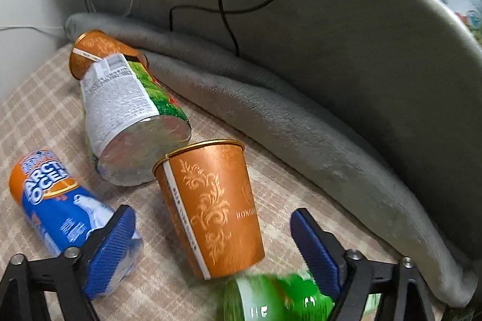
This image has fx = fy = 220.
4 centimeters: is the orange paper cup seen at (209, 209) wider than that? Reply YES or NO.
YES
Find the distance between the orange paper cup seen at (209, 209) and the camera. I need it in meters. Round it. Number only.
0.13
